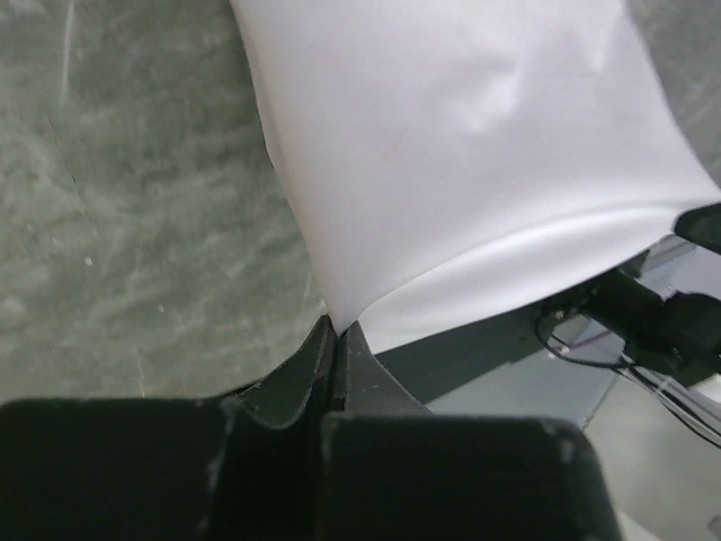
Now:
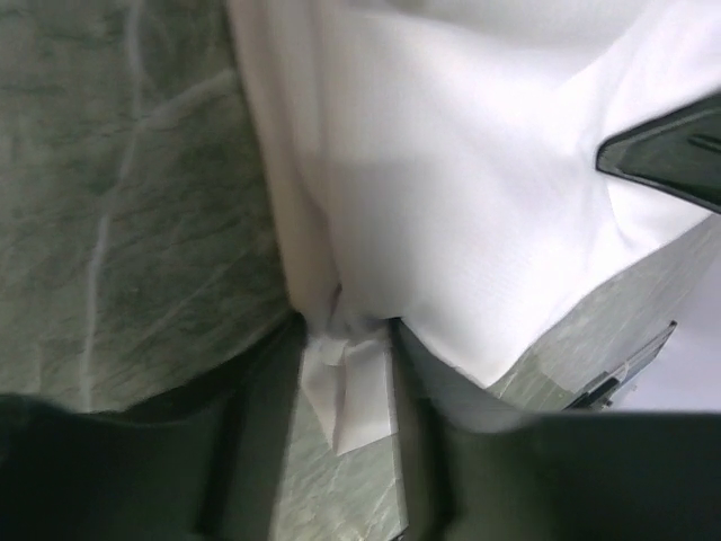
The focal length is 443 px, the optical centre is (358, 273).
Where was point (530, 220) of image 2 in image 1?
out of view
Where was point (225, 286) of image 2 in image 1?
moved
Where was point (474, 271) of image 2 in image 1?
out of view
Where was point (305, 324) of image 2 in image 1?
moved
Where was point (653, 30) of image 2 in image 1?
out of view
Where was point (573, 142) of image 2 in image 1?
out of view
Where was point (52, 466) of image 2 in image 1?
on the gripper
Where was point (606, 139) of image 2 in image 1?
out of view
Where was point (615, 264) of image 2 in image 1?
out of view
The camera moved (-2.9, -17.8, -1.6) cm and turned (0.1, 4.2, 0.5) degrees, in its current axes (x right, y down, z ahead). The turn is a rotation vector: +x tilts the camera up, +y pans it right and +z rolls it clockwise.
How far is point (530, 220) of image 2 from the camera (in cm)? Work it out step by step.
Match in image 1: out of view, so can't triangulate
Depth ~ 19.3 cm
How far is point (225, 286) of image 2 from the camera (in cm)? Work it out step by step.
Match in image 1: it moved, so can't triangulate
Depth ~ 12.5 cm
